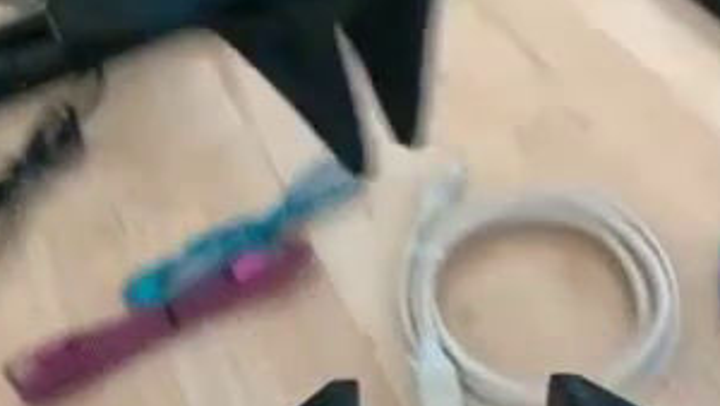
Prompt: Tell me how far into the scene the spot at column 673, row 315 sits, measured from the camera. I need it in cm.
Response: 36.6

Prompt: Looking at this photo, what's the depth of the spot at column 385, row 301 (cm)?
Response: 40.3

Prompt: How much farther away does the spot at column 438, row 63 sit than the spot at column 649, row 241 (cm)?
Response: 12.1

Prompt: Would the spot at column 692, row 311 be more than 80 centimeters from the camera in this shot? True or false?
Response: false

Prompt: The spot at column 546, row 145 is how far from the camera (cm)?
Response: 45.7

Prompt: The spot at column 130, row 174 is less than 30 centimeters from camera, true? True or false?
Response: false

